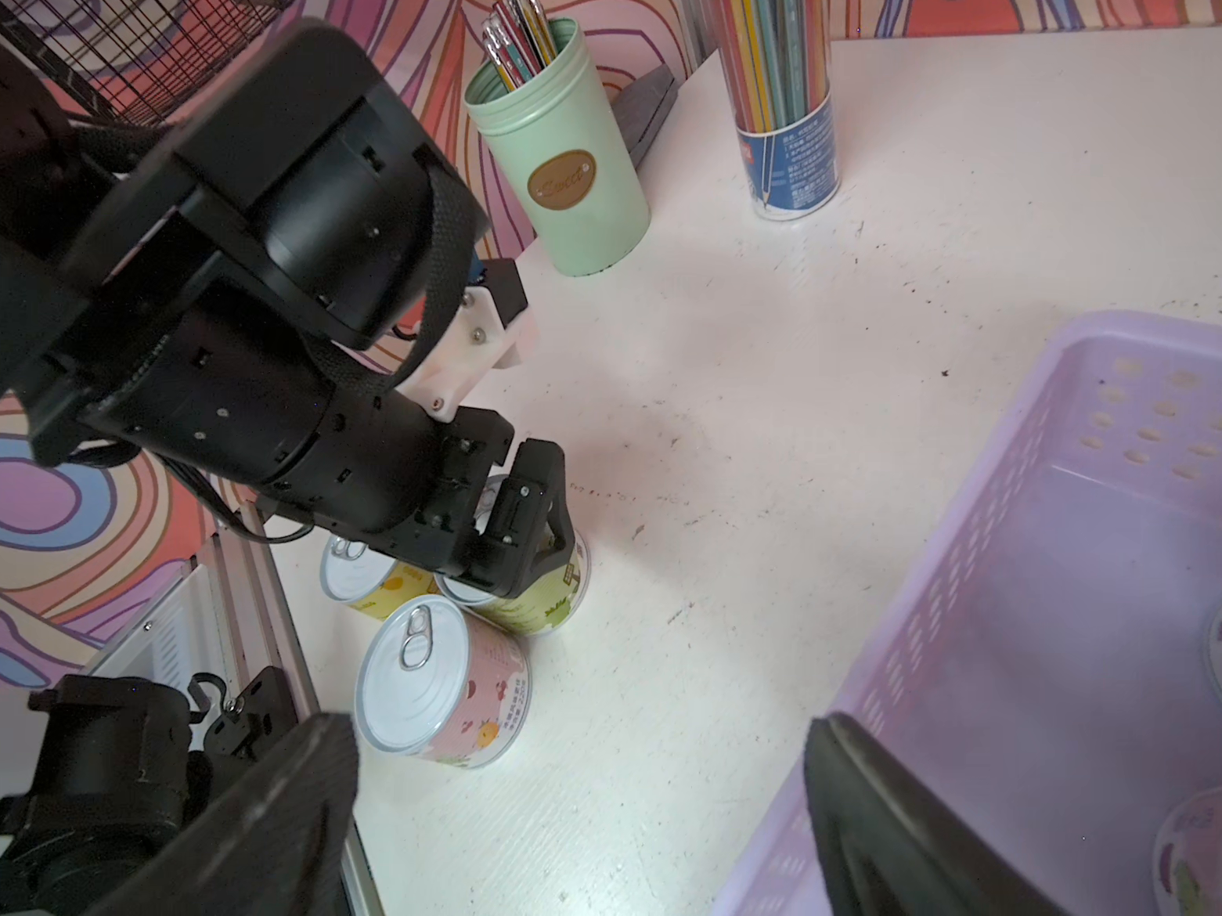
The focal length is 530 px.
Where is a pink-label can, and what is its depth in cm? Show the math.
Pixel: (433, 683)
Edges: (363, 661), (530, 703)
Size in pixels = sqrt((530 - 363)**2 + (703 - 661)**2) = 172 px
Physical size ~ 9.5 cm
Depth = focal length * physical size / size in pixels = 530 * 9.5 / 172 = 29.3 cm
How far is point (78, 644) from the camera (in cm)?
50.9
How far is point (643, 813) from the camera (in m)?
0.253
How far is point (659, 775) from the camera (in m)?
0.258
